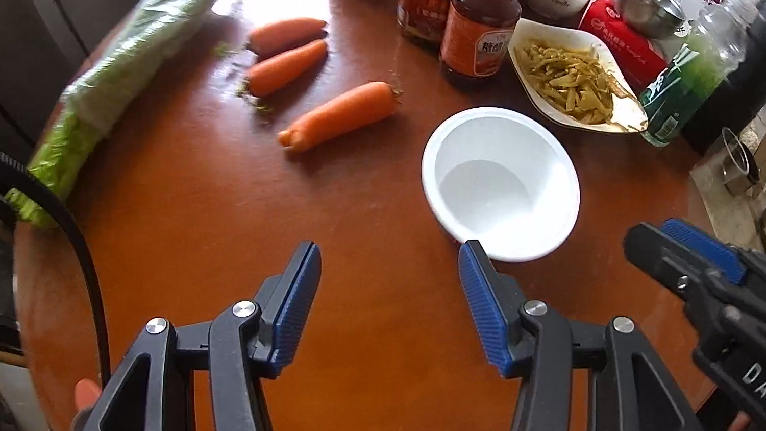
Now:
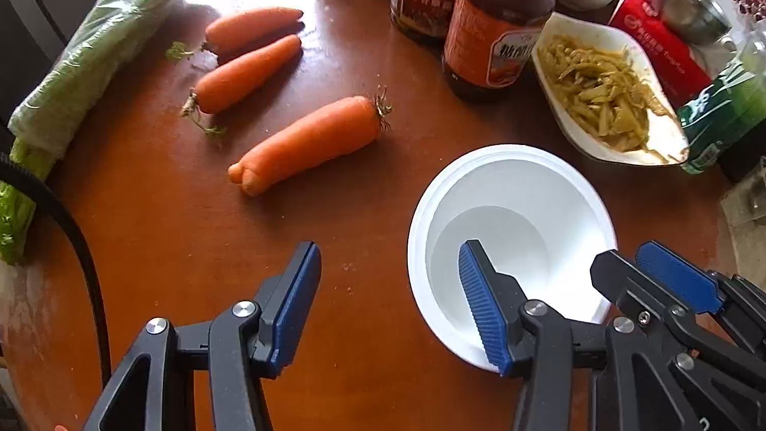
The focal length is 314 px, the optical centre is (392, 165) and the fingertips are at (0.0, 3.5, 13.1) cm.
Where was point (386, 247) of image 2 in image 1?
[401, 193]
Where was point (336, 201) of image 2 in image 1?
[363, 159]
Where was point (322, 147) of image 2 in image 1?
[354, 116]
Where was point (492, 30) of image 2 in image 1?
[475, 32]
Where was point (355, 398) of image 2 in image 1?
[379, 312]
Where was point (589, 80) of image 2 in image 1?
[559, 71]
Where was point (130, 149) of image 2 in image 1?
[180, 126]
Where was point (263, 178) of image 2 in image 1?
[310, 138]
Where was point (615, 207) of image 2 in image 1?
[582, 163]
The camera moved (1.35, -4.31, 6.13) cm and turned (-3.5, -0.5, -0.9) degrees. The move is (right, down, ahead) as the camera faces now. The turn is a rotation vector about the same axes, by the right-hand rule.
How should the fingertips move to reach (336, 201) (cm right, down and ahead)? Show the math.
In image 1: (363, 159)
Lens distortion: small
Corrected for the turn = (363, 159) rotated by (3.5, 0.5, 0.9) degrees = (366, 139)
Disparity in y = 139 − 201 = -62 px
Pixels from centre = 139 − 165 = -26 px
Depth = (focal length × move down − pixels from centre × move ahead) ÷ disparity = (314 × (-4.31) − (-26) × 6.13) ÷ (-62) = (-1353.34 − (-159.38)) ÷ (-62) = -1193.96 ÷ (-62) = 19.3 cm
Right of the camera = (x − centre x) × depth ÷ focal length = (336 − 392) × 19.3 ÷ 314 = -3.4 cm
Down from the camera = (y − centre y) × depth ÷ focal length = (201 − 165) × 19.3 ÷ 314 = 2.2 cm
Offset = (right, down, depth) − fingertips = (-3.4, 2.2, 19.3) − (0.0, 3.5, 13.1) = (-3.4, -1.3, 6.2) cm
Is that point where the fingertips would close? no
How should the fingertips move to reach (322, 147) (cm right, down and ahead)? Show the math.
In image 1: (354, 116)
Lens distortion: small
Corrected for the turn = (354, 116) rotated by (3.5, 0.5, 0.9) degrees = (357, 96)
Disparity in y = 96 − 147 = -51 px
Pixels from centre = 96 − 165 = -69 px
Depth = (focal length × move down − pixels from centre × move ahead) ÷ disparity = (314 × (-4.31) − (-69) × 6.13) ÷ (-51) = (-1353.34 − (-422.97)) ÷ (-51) = -930.37 ÷ (-51) = 18.2 cm
Right of the camera ≈ -4.2 cm
Down from the camera ≈ -1.1 cm
Offset = (right, down, depth) − fingertips = (-4.2, -1.1, 18.2) − (0.0, 3.5, 13.1) = (-4.2, -4.6, 5.1) cm
Is that point where the fingertips would close? no
